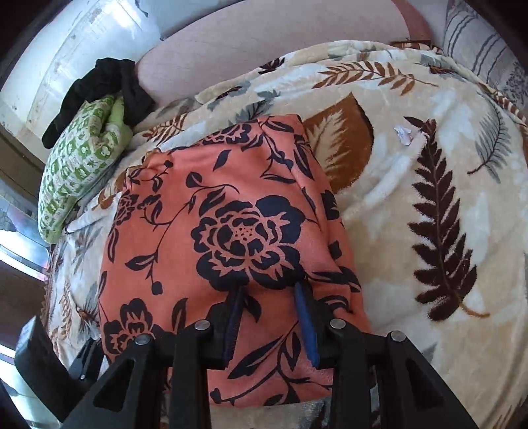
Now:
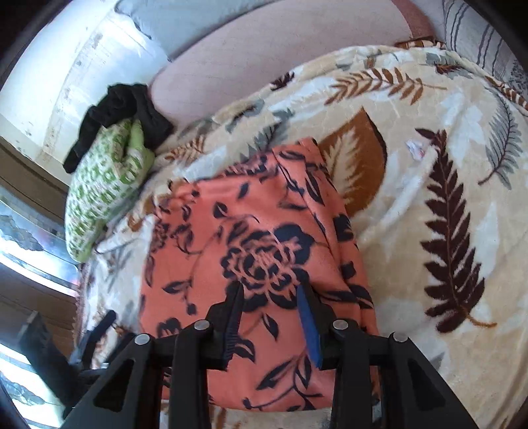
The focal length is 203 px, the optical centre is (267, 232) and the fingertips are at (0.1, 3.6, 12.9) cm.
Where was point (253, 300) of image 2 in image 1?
[229, 277]
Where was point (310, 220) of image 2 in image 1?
[298, 194]
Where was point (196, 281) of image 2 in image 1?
[163, 255]
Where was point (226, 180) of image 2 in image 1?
[203, 148]
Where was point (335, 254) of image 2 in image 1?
[325, 233]
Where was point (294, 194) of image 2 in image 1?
[279, 166]
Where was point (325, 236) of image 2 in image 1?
[315, 213]
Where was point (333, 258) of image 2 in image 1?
[324, 237]
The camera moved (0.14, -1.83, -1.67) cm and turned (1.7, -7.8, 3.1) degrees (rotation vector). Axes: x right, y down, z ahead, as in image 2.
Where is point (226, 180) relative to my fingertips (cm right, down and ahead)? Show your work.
Match in image 1: (203, 148)
Lens distortion: too large to triangulate
Estimated depth ≈ 20.6 cm
Right of the camera ≈ -4.3 cm
Down from the camera ≈ -5.5 cm
From the fingertips = (right, down, depth) - fingertips = (-4.3, -5.5, 20.6) - (0.1, 3.6, 12.9) = (-4.4, -9.1, 7.7) cm
If I closed now, would that point be between the fingertips? no
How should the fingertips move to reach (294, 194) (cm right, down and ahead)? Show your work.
Match in image 1: (279, 166)
Lens distortion: too large to triangulate
Estimated depth ≈ 15.9 cm
Right of the camera = (x - centre x) · depth / focal length = (294 - 267) · 15.9 / 203 = 2.1 cm
Down from the camera = (y - centre y) · depth / focal length = (194 - 232) · 15.9 / 203 = -3.0 cm
From the fingertips = (right, down, depth) - fingertips = (2.1, -3.0, 15.9) - (0.1, 3.6, 12.9) = (2.0, -6.6, 3.0) cm
If I closed now, would that point be between the fingertips? no
